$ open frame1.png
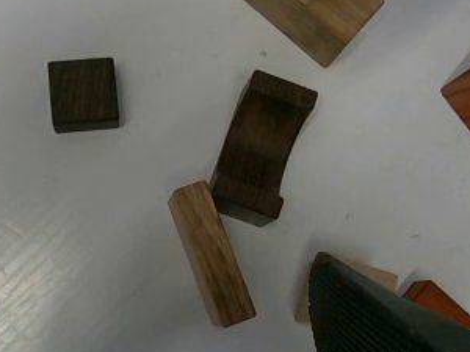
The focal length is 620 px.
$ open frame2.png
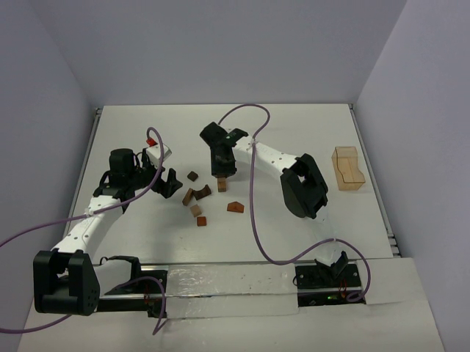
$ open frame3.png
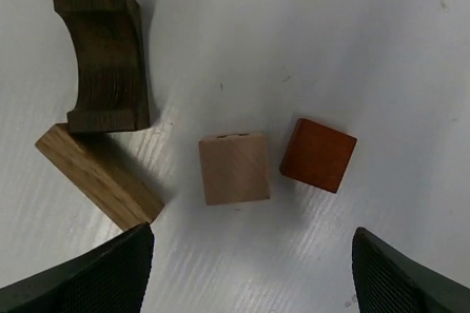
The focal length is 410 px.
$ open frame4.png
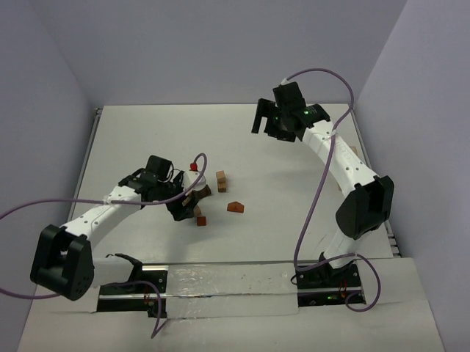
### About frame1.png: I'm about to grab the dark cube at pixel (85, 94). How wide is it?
~0.029 m

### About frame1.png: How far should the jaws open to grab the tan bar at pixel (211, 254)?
~0.018 m

